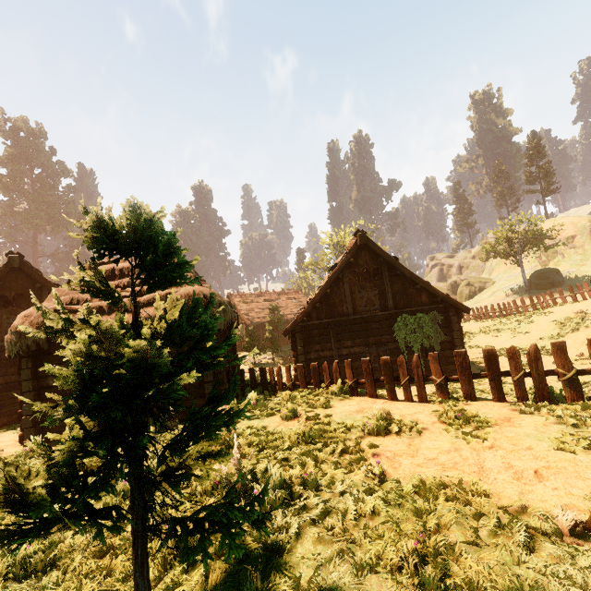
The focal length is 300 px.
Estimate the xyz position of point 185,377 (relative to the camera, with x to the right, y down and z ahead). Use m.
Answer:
(-0.69, 0.51, 1.84)

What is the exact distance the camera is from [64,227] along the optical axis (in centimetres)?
6425

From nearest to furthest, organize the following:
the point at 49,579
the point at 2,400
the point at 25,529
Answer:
the point at 25,529
the point at 49,579
the point at 2,400

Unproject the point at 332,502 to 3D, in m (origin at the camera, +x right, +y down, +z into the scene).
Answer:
(0.48, 2.67, 3.80)

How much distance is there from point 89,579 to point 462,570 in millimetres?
3650

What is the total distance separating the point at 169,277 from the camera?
251 centimetres

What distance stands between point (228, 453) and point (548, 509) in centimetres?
364

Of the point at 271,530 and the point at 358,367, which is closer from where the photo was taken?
the point at 271,530

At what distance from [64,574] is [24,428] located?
852cm

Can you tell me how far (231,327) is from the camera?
637 inches

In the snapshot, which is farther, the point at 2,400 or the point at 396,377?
the point at 2,400

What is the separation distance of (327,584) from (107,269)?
39.0ft

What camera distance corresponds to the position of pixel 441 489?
12.5 feet

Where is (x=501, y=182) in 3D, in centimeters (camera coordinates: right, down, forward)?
(4501, -2467, 6444)

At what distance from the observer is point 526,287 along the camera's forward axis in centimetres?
3747

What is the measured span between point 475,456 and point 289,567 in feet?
10.7

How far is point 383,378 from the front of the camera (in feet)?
27.5

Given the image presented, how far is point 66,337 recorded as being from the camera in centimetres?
240

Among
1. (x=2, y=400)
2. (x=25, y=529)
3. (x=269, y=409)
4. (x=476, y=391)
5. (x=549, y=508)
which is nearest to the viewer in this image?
(x=25, y=529)

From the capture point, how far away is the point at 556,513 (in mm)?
3100

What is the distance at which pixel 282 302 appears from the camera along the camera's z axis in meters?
43.2

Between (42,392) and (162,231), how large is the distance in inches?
432

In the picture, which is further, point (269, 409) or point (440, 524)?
point (269, 409)
